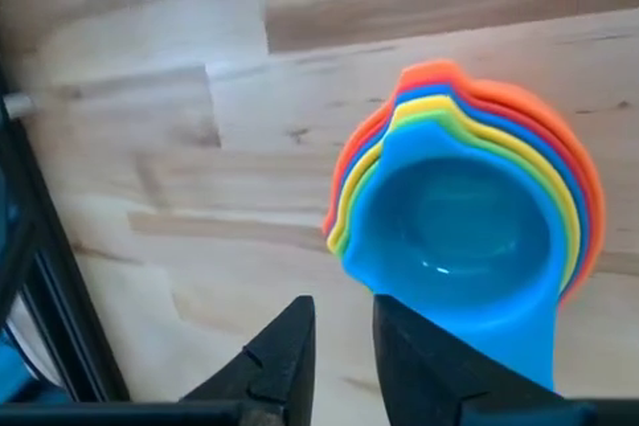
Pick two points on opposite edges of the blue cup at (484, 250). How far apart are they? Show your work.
Actual span ≈ 6.5 cm
Edge pixels: (365, 184), (559, 292)
Apparent span = sqrt((559 - 365)^2 + (292 - 184)^2) = 222 px
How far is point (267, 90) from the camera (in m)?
0.211
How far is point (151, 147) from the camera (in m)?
0.263
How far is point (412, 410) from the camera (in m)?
0.078
